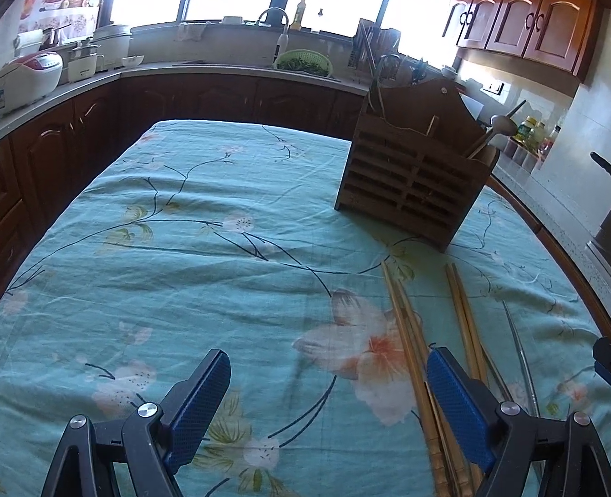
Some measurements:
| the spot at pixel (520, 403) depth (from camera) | 156 mm |
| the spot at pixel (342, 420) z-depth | 140 mm |
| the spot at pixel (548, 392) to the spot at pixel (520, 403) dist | 53 mm |
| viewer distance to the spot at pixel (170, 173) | 317 mm |
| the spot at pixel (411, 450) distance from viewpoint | 128 mm |
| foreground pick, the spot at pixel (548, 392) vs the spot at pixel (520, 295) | the spot at pixel (548, 392) |
